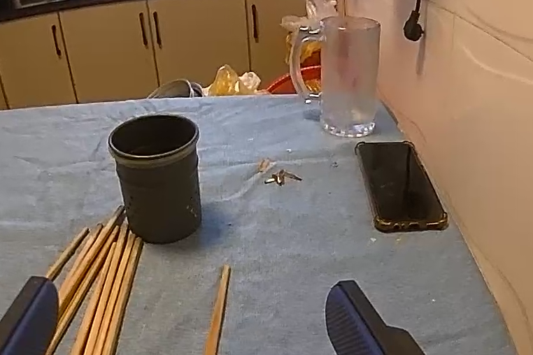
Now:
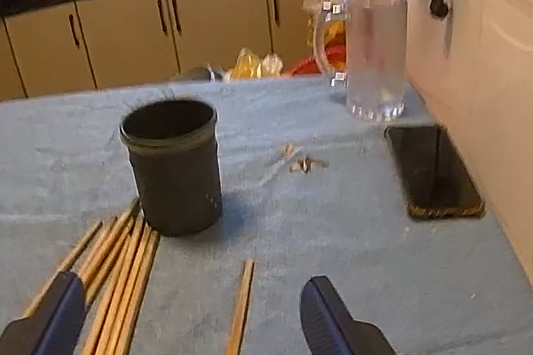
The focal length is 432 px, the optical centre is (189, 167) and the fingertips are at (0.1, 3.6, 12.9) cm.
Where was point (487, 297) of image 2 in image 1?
[447, 302]
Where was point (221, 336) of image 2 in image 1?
[201, 334]
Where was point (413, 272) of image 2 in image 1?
[378, 279]
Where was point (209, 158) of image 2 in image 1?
[190, 171]
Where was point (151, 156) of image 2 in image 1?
[137, 167]
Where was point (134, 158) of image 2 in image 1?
[121, 170]
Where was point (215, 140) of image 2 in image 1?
[196, 154]
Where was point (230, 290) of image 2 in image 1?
[208, 293]
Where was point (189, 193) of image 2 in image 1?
[171, 203]
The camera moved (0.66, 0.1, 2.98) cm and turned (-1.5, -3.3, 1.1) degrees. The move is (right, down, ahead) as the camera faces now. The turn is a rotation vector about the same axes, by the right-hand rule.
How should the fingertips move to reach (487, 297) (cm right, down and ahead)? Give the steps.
Same point in image 1: (447, 302)
Lens distortion: too large to triangulate
Depth ~ 26.0 cm
Right of the camera ~ 22.8 cm
Down from the camera ~ 9.9 cm
From the fingertips = (right, down, depth) - fingertips = (22.8, 9.9, 26.0) - (0.1, 3.6, 12.9) = (22.7, 6.3, 13.1) cm
Would the fingertips close on that exact spot? no
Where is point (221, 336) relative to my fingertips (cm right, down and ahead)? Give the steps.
Same point in image 1: (201, 334)
Lens distortion: small
With the camera's turn undone = (201, 334) rotated by (1.5, 3.3, -1.1) degrees = (229, 321)
Shift in y = 321 - 336 = -15 px
Pixels from centre = 321 - 167 = 154 px
Depth = (focal length * move down - pixels from centre * move ahead) / shift = (432 * 0.1 - 154 * 2.98) / (-15) = (43.2 - 458.92) / (-15) = -415.72 / (-15) = 27.7 cm
Right of the camera ~ 2.2 cm
Down from the camera ~ 11.5 cm
From the fingertips = (right, down, depth) - fingertips = (2.2, 11.5, 27.7) - (0.1, 3.6, 12.9) = (2.1, 7.9, 14.8) cm
Would the fingertips close on that exact spot? no
